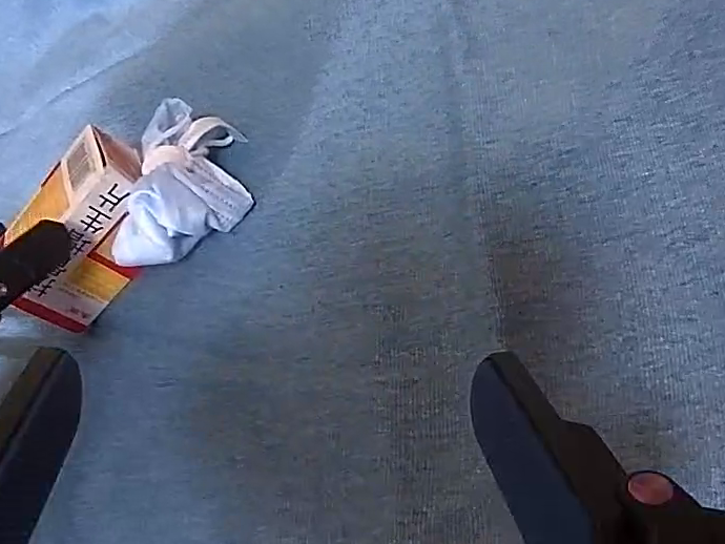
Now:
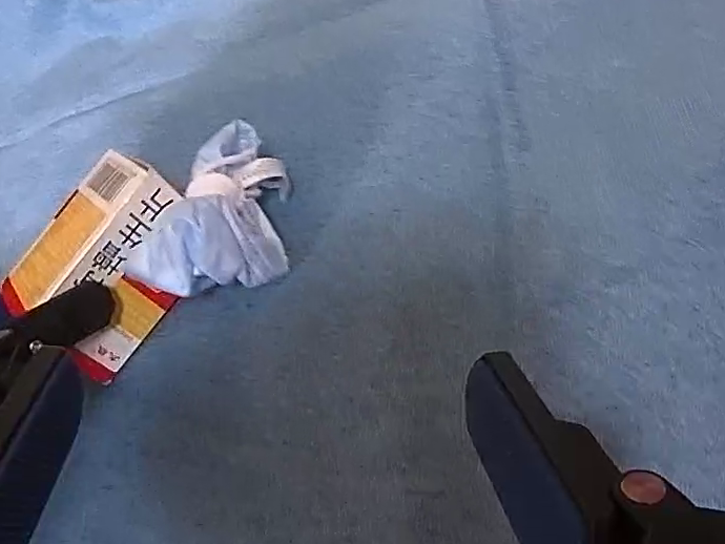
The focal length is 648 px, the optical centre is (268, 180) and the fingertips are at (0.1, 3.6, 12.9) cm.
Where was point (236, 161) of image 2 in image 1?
[176, 131]
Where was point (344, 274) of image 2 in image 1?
[315, 193]
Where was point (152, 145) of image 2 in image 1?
[141, 105]
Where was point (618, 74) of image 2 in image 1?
out of view
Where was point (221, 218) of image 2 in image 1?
[174, 181]
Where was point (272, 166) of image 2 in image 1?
[212, 124]
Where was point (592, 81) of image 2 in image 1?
out of view
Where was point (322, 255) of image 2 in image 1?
[293, 179]
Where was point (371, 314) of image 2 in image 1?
[342, 224]
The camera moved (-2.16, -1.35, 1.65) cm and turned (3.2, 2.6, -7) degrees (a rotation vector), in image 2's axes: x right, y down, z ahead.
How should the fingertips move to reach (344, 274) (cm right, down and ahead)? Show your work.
Match in image 1: (315, 193)
Lens distortion: small
Corrected for the turn = (315, 193) rotated by (-3.2, -2.6, 7) degrees = (282, 233)
Disparity in x = 282 − 344 = -62 px
Pixels from centre = 282 − 268 = 14 px
Depth = (focal length × move right − pixels from centre × move ahead) / disparity = (648 × (-2.16) − 14 × 1.65) / (-62) = (-1399.68 − 23.1) / (-62) = -1422.78 / (-62) = 22.9 cm
Right of the camera = (x − centre x) × depth / focal length = (344 − 268) × 22.9 / 648 = 2.7 cm
Down from the camera = (y − centre y) × depth / focal length = (274 − 180) × 22.9 / 648 = 3.3 cm
From the fingertips = (right, down, depth) − fingertips = (2.7, 3.3, 22.9) − (0.1, 3.6, 12.9) = (2.6, -0.3, 10.0) cm
Is that point where the fingertips would close? no
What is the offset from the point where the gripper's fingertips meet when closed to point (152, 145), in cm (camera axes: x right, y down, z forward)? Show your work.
Match in image 1: (141, 105)
Lens distortion: small
Corrected for the turn = (141, 105) rotated by (-3.2, -2.6, 7) degrees = (119, 124)
Disparity in x = 119 − 152 = -33 px
Pixels from centre = 119 − 268 = -149 px
Depth = (focal length × move right − pixels from centre × move ahead) / disparity = (648 × (-2.16) − (-149) × 1.65) / (-33) = (-1399.68 − (-245.85)) / (-33) = -1153.83 / (-33) = 35.0 cm
Right of the camera = (x − centre x) × depth / focal length = (152 − 268) × 35.0 / 648 = -6.3 cm
Down from the camera = (y − centre y) × depth / focal length = (145 − 180) × 35.0 / 648 = -1.9 cm
From the fingertips = (right, down, depth) − fingertips = (-6.3, -1.9, 35.0) − (0.1, 3.6, 12.9) = (-6.4, -5.5, 22.1) cm
Is that point where the fingertips would close? no
